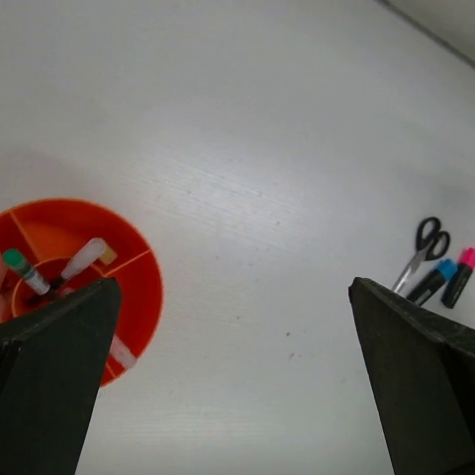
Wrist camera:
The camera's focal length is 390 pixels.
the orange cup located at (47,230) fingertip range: 23.3 cm
